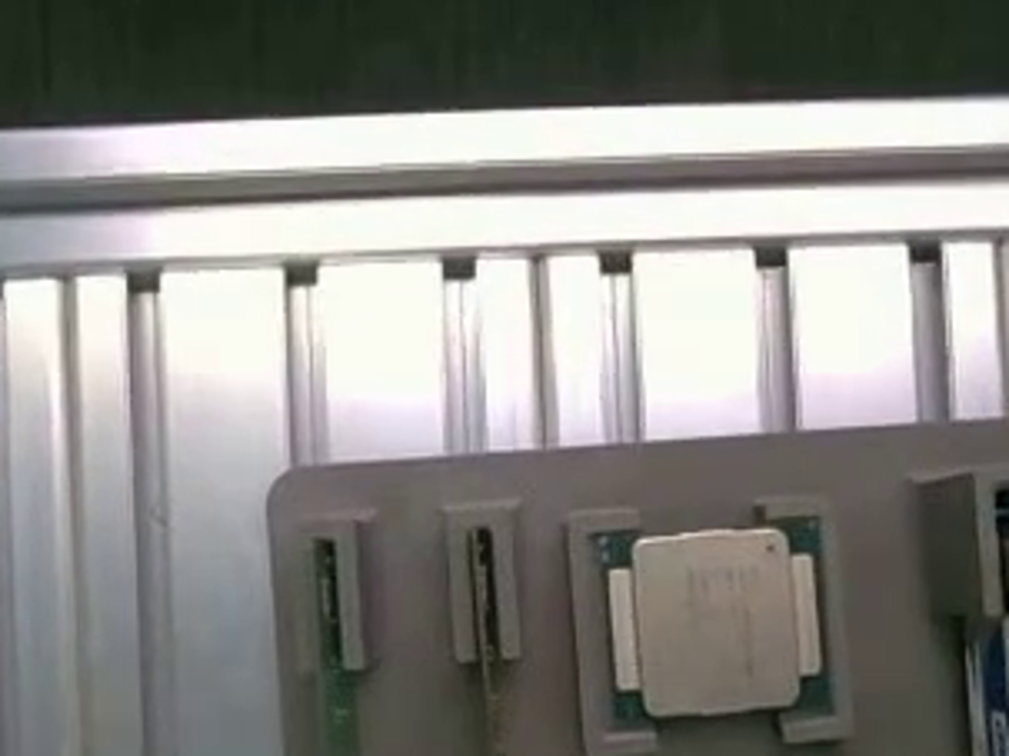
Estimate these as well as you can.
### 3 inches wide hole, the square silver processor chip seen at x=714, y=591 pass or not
Yep

